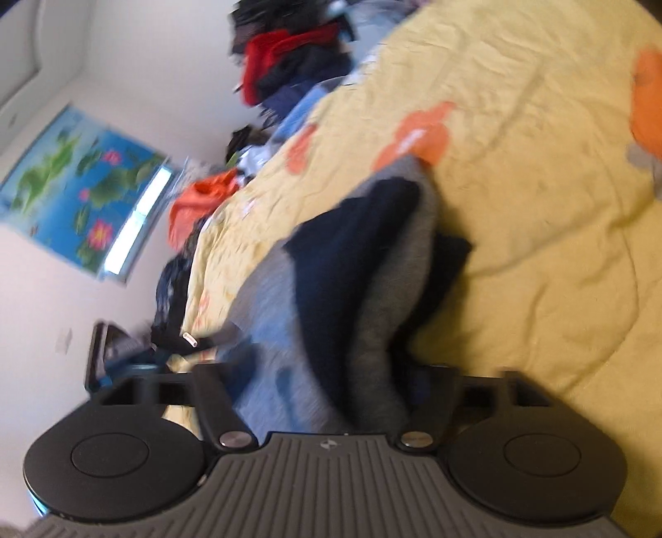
Query: Which of the point at (384, 222) or the point at (432, 145) is the shorter distance from the camera?
Result: The point at (384, 222).
Query: Which of the point at (545, 188) or the point at (74, 230) is the shorter distance from the camera?
Result: The point at (545, 188).
Query: Which of the point at (171, 272) or the point at (522, 63) is the shorter distance from the camera?
Result: The point at (522, 63).
Query: What is the distance between the camera and the point at (428, 175)?
Result: Approximately 196 millimetres.
Query: Distance between the point at (545, 188) and the point at (522, 63) please
Result: Approximately 124 millimetres.
